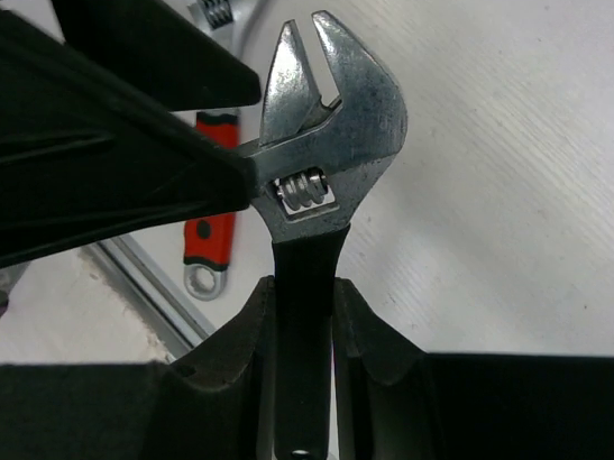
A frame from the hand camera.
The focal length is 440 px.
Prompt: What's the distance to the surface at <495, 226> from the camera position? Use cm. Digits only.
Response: 26.1

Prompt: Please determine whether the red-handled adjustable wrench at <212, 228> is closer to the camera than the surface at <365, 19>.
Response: no

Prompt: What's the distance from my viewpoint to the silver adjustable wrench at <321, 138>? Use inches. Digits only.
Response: 4.4

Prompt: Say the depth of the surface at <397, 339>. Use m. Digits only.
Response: 0.091

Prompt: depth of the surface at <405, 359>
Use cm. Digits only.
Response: 7.9

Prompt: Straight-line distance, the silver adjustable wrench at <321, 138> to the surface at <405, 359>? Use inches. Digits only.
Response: 2.3

